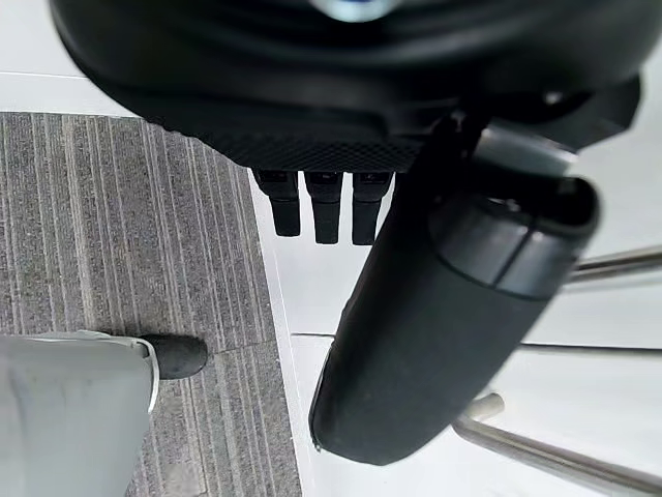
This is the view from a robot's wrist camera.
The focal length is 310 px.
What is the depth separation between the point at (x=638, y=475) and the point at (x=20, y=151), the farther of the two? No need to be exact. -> 389 millimetres
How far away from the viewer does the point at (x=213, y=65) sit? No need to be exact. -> 44 millimetres
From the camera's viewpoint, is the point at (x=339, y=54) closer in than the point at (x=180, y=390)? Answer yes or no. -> Yes
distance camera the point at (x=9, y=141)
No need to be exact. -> 480 millimetres
